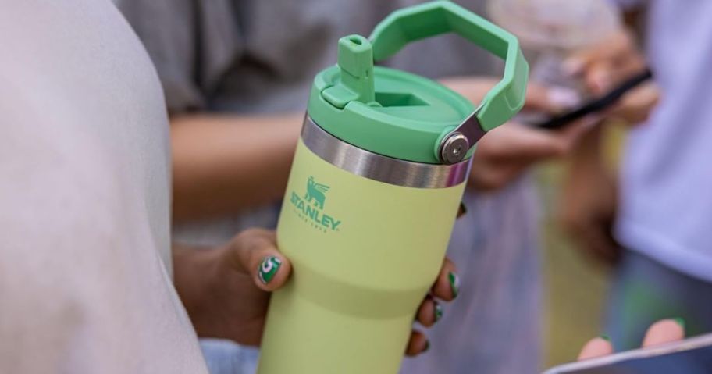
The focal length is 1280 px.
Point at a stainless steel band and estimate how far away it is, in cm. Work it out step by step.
Position in the image: (381, 162)
Opposite edges: (303, 140), (464, 181)
Apparent size = √((464 - 303)² + (181 - 140)²) = 166 px
Physical size ≈ 8.8 cm
Distance from the camera = focal length · physical size / apparent size = 1280 · 8.8 / 166 = 67.9 cm
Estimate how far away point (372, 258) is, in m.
0.69
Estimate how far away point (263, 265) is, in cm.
73.5
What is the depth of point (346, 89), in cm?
69.3
